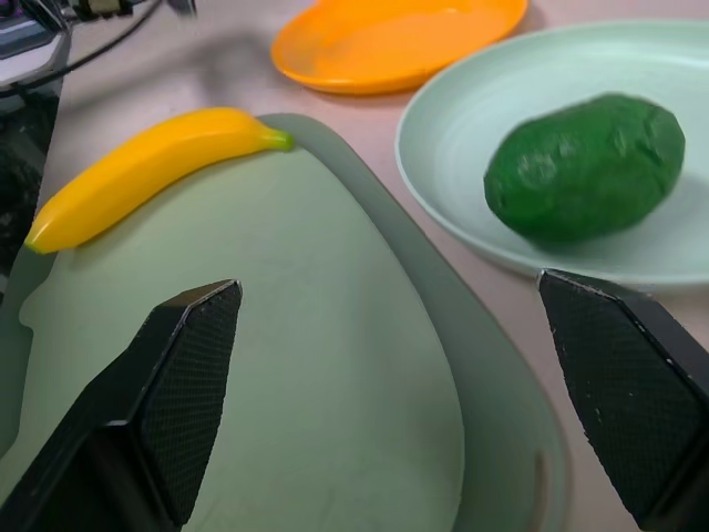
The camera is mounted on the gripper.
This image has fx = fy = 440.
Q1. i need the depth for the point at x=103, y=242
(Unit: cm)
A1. 25.9 centimetres

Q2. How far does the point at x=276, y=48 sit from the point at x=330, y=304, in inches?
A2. 10.1 inches

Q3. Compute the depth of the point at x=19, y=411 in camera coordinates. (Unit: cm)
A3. 19.5 centimetres

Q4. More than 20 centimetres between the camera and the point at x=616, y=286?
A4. Nope

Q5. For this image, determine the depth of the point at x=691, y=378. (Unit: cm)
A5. 5.9 centimetres

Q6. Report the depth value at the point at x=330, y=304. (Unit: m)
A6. 0.190 metres

